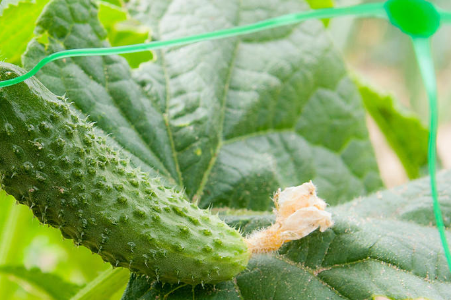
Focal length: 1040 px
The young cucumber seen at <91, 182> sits 26.4 centimetres from the camera.
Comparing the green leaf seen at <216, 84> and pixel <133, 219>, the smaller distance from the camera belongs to pixel <133, 219>.
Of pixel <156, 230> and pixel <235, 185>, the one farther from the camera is pixel <235, 185>.
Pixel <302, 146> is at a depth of 35.6 centimetres.
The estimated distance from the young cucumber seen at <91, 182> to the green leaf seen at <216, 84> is 9.3 centimetres.
